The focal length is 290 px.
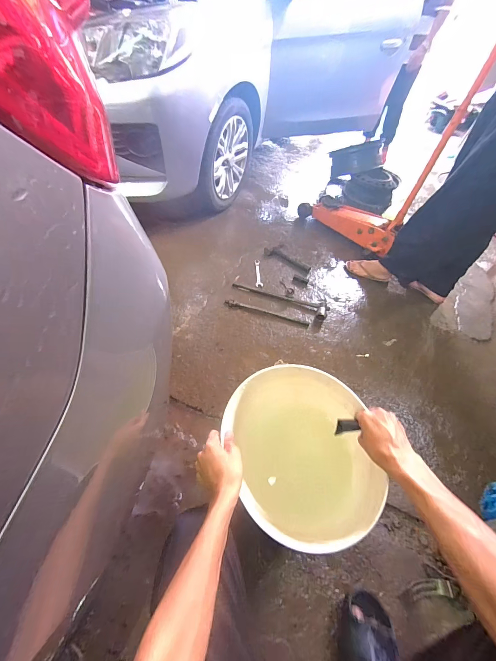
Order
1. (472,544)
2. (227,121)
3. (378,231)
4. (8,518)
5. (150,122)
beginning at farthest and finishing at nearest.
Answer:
(378,231), (227,121), (150,122), (472,544), (8,518)

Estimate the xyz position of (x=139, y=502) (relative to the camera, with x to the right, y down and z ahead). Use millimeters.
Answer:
(-272, 430, 735)

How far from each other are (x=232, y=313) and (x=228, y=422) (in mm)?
672

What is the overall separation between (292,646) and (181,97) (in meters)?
1.70

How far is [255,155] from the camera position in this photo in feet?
7.50

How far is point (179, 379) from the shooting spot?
98.5 centimetres

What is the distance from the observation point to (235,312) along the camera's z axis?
1228 millimetres

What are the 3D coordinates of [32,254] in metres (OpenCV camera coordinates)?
(-0.110, -0.039, 0.150)

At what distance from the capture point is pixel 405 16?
1.72 metres

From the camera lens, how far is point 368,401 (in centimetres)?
100.7

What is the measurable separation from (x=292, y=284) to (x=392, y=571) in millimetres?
1046

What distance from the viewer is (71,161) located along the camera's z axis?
0.17 m

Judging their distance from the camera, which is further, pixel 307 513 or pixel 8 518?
pixel 307 513

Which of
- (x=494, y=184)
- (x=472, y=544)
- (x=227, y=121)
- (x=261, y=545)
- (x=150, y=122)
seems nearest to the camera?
(x=472, y=544)

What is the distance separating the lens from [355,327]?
1257mm

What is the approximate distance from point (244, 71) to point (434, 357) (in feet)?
4.92

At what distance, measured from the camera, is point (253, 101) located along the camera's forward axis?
1.48 metres

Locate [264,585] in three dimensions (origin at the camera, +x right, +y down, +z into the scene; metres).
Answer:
(0.037, 0.582, 0.669)

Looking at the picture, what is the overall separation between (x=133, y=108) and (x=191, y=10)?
37.0cm

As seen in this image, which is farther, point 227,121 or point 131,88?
point 227,121

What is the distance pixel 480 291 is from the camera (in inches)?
59.29

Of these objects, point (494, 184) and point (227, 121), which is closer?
point (494, 184)

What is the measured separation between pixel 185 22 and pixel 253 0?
464mm
